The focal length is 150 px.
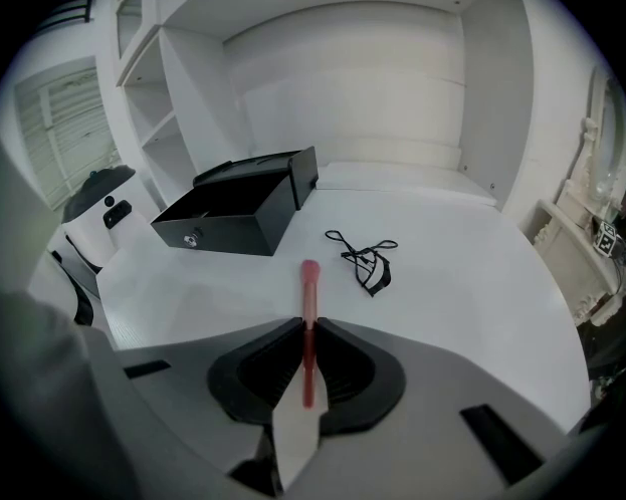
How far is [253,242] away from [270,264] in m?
0.031

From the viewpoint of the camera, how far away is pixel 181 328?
0.117 m

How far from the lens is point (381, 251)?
160 millimetres

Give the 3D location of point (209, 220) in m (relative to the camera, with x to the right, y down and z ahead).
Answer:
(-0.117, -0.033, 0.150)

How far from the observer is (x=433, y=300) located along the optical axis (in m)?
0.113

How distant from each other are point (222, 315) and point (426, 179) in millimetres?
437

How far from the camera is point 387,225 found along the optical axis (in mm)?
192

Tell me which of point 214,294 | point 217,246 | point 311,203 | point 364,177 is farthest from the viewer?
point 364,177

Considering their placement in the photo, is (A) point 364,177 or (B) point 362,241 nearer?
(B) point 362,241

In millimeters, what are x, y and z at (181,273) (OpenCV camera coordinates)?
(-185, 34, 173)

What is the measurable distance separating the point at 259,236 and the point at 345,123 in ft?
1.387

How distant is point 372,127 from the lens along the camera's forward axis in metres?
0.338

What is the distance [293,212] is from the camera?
0.771 ft

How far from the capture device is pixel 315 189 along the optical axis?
304 mm

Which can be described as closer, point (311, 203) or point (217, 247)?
point (217, 247)

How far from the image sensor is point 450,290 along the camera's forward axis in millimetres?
115

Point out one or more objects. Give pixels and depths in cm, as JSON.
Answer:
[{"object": "open black box", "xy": [225, 233], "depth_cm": 16.1}, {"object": "pink makeup stick", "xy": [309, 280], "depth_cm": 13.6}]

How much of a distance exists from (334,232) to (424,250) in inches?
4.41
